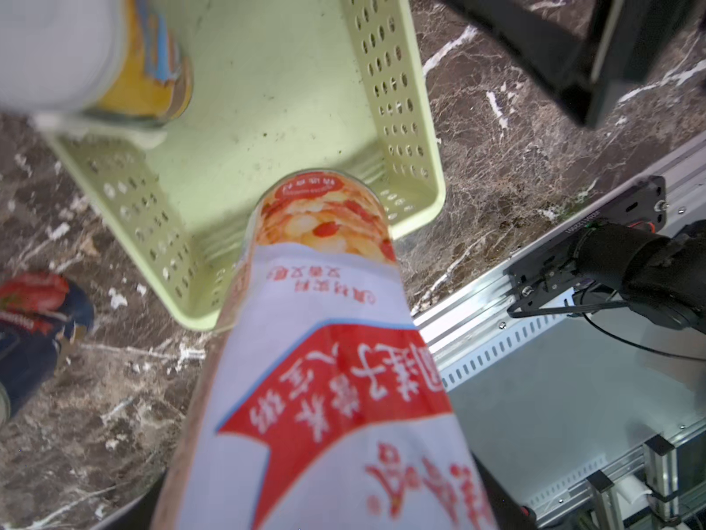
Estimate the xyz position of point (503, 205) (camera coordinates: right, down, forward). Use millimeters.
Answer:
(161, -61, 339)

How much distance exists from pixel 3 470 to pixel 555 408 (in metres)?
0.719

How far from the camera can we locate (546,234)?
0.371 meters

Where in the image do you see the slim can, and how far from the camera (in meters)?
(324,345), 0.059 meters

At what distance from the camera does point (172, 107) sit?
0.176 m

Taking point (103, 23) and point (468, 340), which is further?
point (468, 340)

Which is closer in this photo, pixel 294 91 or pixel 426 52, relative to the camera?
pixel 294 91

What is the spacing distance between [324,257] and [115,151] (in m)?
0.206

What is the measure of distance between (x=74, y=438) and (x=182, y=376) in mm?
134

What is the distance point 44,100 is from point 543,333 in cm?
51.1

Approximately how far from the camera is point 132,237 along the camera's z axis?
17.7 centimetres

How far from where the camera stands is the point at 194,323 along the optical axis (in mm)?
204

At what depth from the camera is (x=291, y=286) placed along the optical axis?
69mm

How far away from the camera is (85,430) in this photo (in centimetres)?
29.5

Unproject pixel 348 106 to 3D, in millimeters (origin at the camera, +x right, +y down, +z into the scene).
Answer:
(-5, -127, 256)

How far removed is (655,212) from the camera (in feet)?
1.278

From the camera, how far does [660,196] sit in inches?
15.10

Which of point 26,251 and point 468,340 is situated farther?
point 468,340
